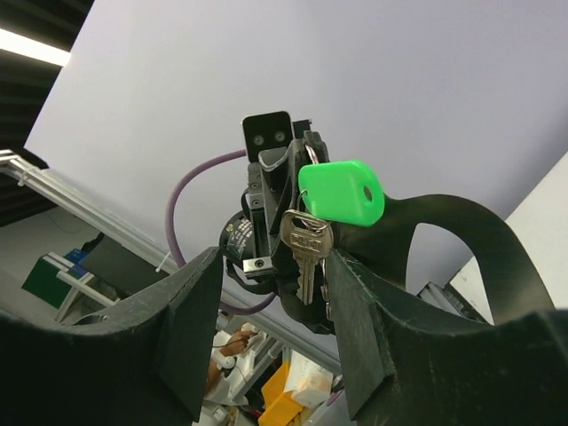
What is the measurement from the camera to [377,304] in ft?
0.28

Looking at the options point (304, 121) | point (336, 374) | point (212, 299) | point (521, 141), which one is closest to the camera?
point (212, 299)

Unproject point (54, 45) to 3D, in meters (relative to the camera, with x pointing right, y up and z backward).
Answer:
(-1.622, 1.184, -2.461)

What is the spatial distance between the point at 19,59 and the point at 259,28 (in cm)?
256.3

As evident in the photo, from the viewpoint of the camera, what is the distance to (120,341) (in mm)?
55

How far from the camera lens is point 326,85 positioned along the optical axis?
0.68m

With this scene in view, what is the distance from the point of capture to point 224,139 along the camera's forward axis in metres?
0.71

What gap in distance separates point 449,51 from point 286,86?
32.4 cm

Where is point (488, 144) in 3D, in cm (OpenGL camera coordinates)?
(42.9, 14.1, -72.1)

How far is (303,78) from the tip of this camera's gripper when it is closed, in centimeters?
60.0

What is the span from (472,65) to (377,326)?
76.4 centimetres

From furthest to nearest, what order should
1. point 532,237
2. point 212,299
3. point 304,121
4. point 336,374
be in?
point 336,374 > point 532,237 > point 304,121 > point 212,299

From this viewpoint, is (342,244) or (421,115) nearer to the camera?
(342,244)

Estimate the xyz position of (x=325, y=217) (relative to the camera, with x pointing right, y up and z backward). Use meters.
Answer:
(0.016, -0.002, -0.128)

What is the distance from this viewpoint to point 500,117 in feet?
2.32

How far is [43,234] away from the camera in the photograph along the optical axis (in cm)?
330.0

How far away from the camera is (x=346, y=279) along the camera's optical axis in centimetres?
11.2

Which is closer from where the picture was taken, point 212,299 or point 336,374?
point 212,299

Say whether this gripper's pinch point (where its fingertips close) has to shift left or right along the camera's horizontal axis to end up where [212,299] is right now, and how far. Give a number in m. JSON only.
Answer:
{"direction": "left", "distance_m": 0.022}

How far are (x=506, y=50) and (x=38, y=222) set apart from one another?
12.973 ft

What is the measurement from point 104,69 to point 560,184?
0.89m

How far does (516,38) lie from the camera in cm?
66.8

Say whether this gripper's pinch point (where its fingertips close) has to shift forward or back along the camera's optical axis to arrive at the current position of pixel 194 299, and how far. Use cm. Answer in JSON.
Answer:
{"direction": "back", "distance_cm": 4.9}

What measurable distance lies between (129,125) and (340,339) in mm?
697

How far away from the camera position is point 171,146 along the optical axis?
2.327ft

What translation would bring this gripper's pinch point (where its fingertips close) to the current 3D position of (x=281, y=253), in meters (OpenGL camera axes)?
(0.003, -0.004, -0.039)

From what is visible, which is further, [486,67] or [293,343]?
[293,343]
